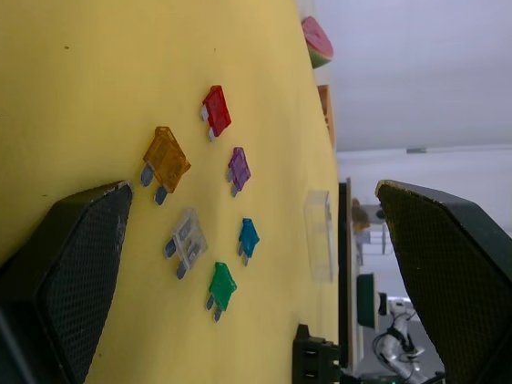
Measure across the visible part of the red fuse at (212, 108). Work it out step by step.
Real size: about 2.0 cm
Edges: (208, 91), (220, 133)
Apparent size = sqrt((220 - 208)^2 + (133 - 91)^2) = 44 px
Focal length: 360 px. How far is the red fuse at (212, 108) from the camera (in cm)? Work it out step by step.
Distance from the camera = focal length * real size / apparent size = 360 * 2.0 / 44 = 16.4 cm
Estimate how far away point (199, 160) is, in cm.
14.3
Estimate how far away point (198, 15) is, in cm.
14.8
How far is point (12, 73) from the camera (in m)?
0.071
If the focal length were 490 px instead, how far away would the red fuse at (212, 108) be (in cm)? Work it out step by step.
Distance from the camera = focal length * real size / apparent size = 490 * 2.0 / 44 = 22.3 cm
